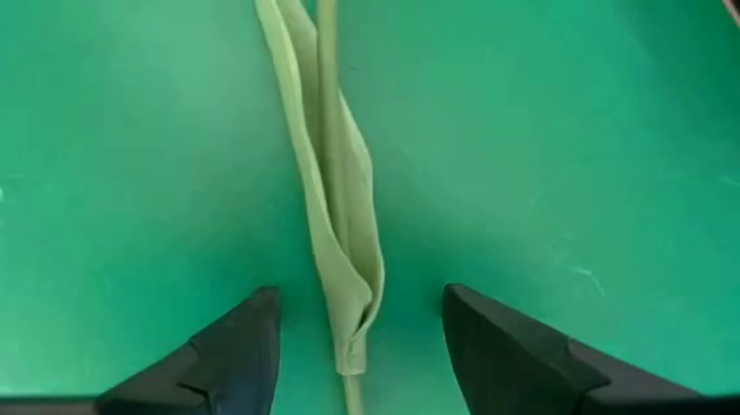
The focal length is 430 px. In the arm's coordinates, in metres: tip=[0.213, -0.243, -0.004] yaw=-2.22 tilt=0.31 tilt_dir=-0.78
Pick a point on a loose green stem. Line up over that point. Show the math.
Loose green stem: at (342, 239)
Spot straight below the gripper: (355, 308)
Gap right in the image ~ -0.003 m
Gap up in the image ~ 0.018 m
Image right, in the arm's axes = (cos(yaw), sin(yaw)) = (cos(-2.22), sin(-2.22)) = (-0.605, -0.797)
Image up, in the arm's axes = (-sin(yaw), cos(yaw)) = (0.797, -0.605)
Move = gap right * image right + gap up * image up = -0.003 * (-0.605, -0.797) + 0.018 * (0.797, -0.605) = (0.016, -0.008) m
New position = tip + move = (0.213, -0.243) + (0.016, -0.008) = (0.229, -0.251) m
Distance to move = sqrt(0.016**2 + (-0.008)**2) = 0.018 m
Lined up before moving (within 0.02 m)? 0.018 < 0.02, so yes
